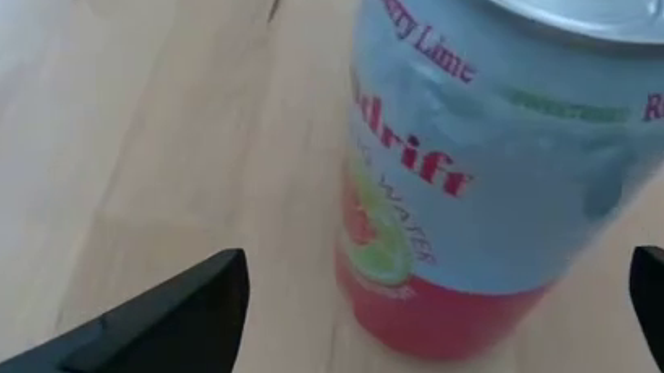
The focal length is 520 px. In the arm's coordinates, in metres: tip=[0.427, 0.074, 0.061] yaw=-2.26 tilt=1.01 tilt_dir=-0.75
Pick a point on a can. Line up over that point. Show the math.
Can: pixel (520, 124)
Spot straight below the gripper: (403, 365)
Error right in the image ≈ 0.007 m
Error up in the image ≈ 0.009 m
Image right, in the arm's axes = (cos(yaw), sin(yaw)) = (cos(-2.26), sin(-2.26)) = (-0.636, -0.772)
Image up, in the arm's axes = (-sin(yaw), cos(yaw)) = (0.772, -0.636)
Move = error right × image right + error up × image up = 0.007 × (-0.636, -0.772) + 0.009 × (0.772, -0.636) = (0.002, -0.011) m
New position = tip + move = (0.427, 0.074) + (0.002, -0.011) = (0.429, 0.063) m
Length of the move = √(0.002² + (-0.011)²) = 0.011 m
Lined up already (within 0.02 m)? 0.011 < 0.02, so yes
